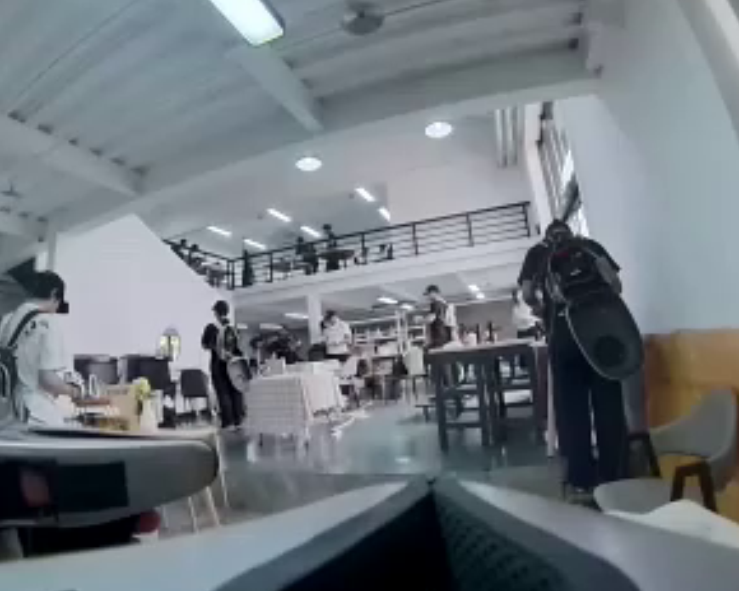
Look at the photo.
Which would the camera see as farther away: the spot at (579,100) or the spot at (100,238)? the spot at (100,238)
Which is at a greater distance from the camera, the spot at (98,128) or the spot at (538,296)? the spot at (98,128)
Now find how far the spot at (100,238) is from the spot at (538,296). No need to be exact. around 5.1 m
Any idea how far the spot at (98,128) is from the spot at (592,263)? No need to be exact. around 3.4 m
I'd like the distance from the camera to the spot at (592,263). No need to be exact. around 1.8 m
